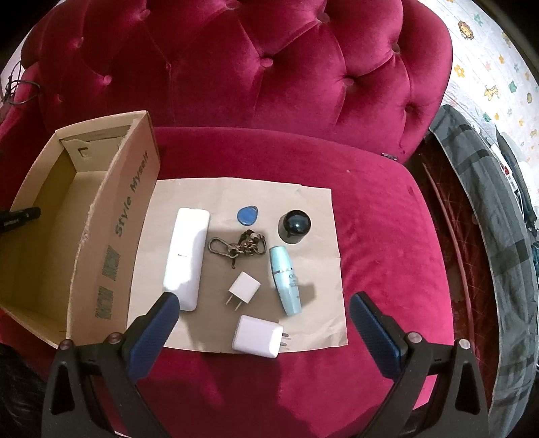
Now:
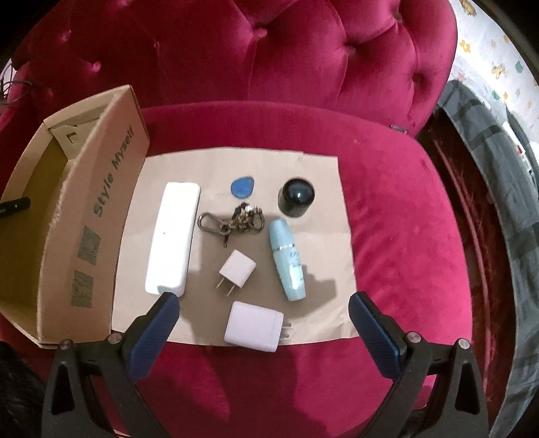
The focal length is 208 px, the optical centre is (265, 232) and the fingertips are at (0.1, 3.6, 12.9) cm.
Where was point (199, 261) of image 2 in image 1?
[210, 280]
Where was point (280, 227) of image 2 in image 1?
[280, 253]
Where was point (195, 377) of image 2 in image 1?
[205, 380]
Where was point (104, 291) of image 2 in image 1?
[121, 303]
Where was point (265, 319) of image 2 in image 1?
[268, 330]
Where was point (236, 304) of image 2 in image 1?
[243, 317]
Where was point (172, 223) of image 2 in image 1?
[186, 246]
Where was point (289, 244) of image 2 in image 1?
[288, 268]
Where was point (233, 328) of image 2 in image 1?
[241, 338]
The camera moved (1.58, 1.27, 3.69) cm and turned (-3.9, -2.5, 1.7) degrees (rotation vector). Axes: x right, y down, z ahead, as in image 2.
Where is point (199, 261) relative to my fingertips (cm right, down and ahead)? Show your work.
Same point in image 1: (210, 280)
Lens distortion: small
With the camera's turn undone = (210, 280) rotated by (3.9, 2.5, -1.7) degrees = (221, 266)
Shift in x = 221 − 199 = 22 px
Pixels from centre = 221 − 265 = -44 px
Depth = (focal length × move right − pixels from centre × move ahead) / shift = (208 × 1.58 − (-44) × 3.69) / 22 = (328.64 − (-162.36)) / 22 = 491 / 22 = 22.3 cm
Right of the camera ≈ -7.4 cm
Down from the camera ≈ 3.2 cm
Offset = (right, down, depth) − fingertips = (-7.4, 3.2, 22.3) − (0.1, 3.6, 12.9) = (-7.5, -0.4, 9.4) cm
Between the fingers? no
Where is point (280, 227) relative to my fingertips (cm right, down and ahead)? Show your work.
Same point in image 1: (280, 253)
Lens distortion: small
With the camera's turn undone = (280, 253) rotated by (3.9, 2.5, -1.7) degrees = (289, 238)
Shift in y = 238 − 227 = 11 px
Pixels from centre = 238 − 232 = 6 px
Depth = (focal length × move down − pixels from centre × move ahead) / shift = (208 × 1.27 − 6 × 3.69) / 11 = (264.16 − 22.14) / 11 = 242.02 / 11 = 22.0 cm
Right of the camera = (x − centre x) × depth / focal length = (280 − 265) × 22.0 / 208 = 1.6 cm
Down from the camera = (y − centre y) × depth / focal length = (227 − 232) × 22.0 / 208 = -0.5 cm
Offset = (right, down, depth) − fingertips = (1.6, -0.5, 22.0) − (0.1, 3.6, 12.9) = (1.5, -4.1, 9.1) cm
Between the fingers? no
